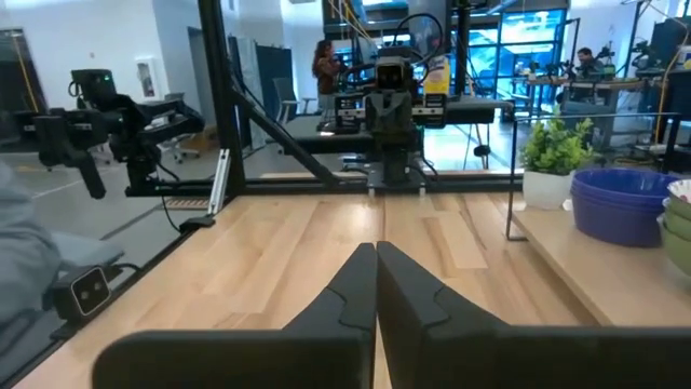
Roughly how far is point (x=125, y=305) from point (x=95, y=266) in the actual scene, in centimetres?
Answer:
Approx. 5.7 cm
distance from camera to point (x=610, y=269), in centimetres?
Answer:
Approx. 35.9 cm
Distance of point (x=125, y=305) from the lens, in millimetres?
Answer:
Approx. 416 mm
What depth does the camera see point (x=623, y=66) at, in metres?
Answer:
Approx. 3.596 m
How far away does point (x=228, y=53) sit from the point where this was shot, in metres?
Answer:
Approx. 0.710 m
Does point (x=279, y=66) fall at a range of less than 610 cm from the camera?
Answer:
Yep
